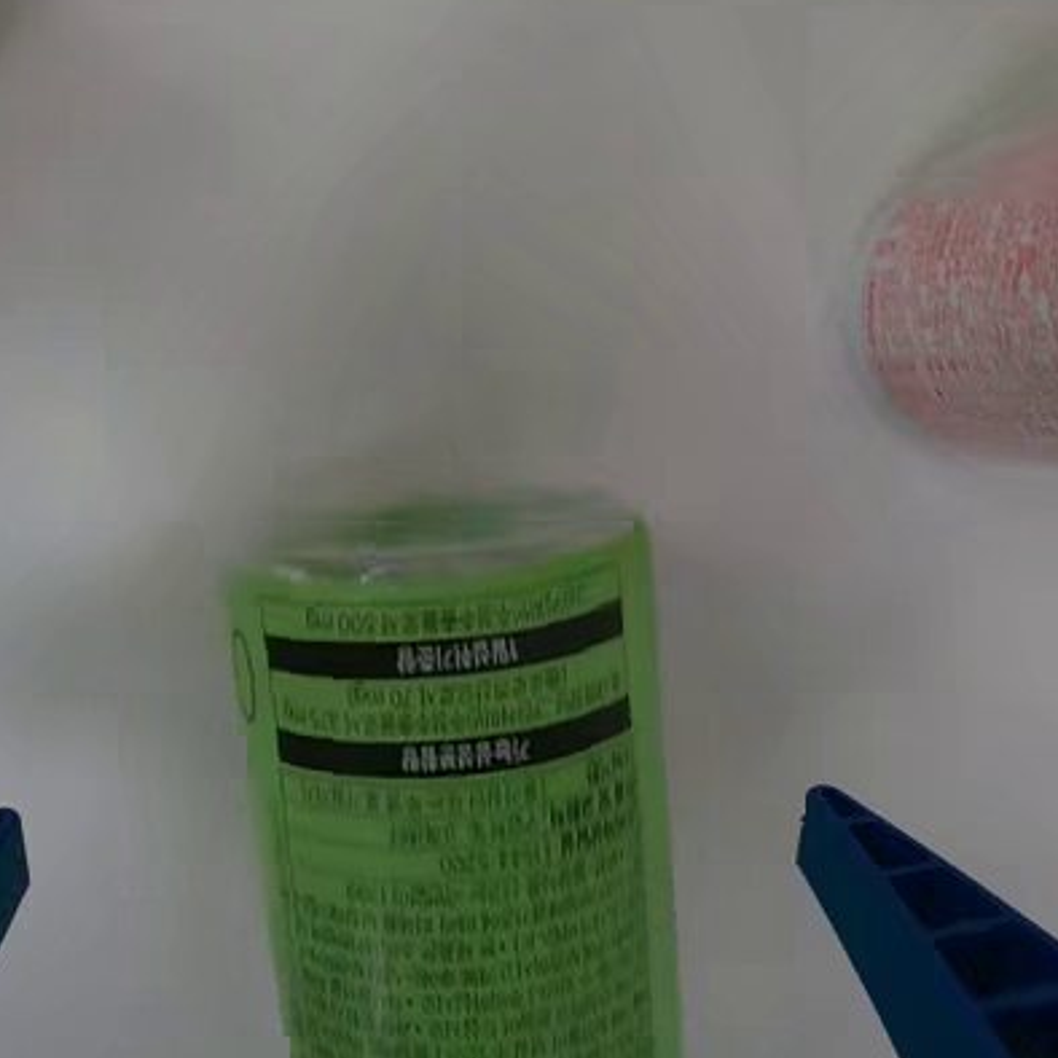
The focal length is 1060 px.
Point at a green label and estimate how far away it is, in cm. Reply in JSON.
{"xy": [473, 898], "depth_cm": 13.4}
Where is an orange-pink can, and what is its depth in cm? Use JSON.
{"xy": [984, 323], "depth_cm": 14.9}
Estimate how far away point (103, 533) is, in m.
0.186
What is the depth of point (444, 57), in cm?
17.9
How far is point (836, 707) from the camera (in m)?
0.204
